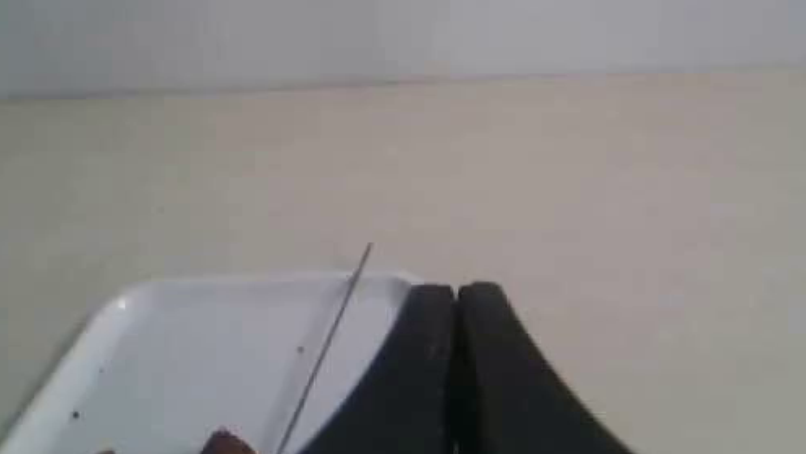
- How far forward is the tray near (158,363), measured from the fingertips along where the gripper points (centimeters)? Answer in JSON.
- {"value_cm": 24.9}
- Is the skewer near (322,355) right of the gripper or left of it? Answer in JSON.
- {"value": "left"}
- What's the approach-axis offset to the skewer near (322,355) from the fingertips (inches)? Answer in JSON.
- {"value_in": 9.5}
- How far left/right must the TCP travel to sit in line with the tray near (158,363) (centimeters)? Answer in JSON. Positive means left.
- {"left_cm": 14.9}
